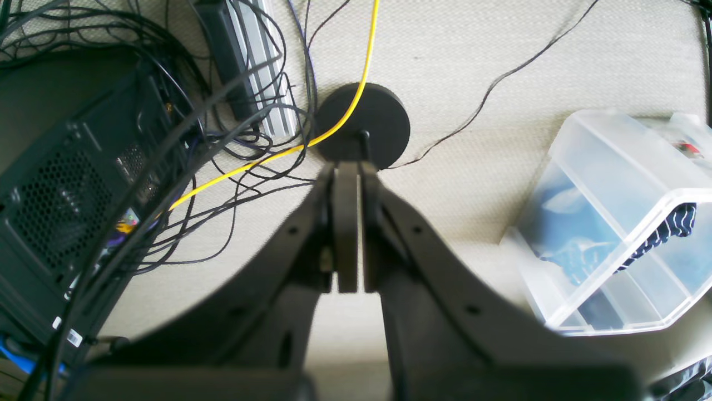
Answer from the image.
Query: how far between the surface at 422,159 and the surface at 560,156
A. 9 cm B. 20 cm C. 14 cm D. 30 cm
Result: D. 30 cm
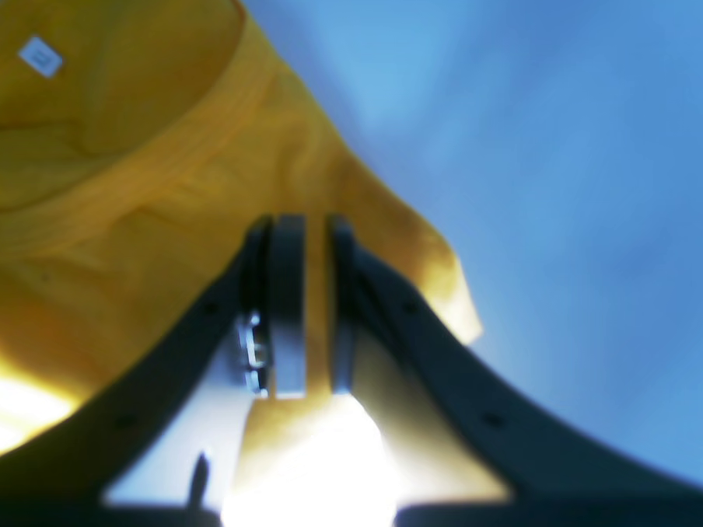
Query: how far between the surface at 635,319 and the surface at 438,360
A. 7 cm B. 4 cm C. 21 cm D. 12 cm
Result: C. 21 cm
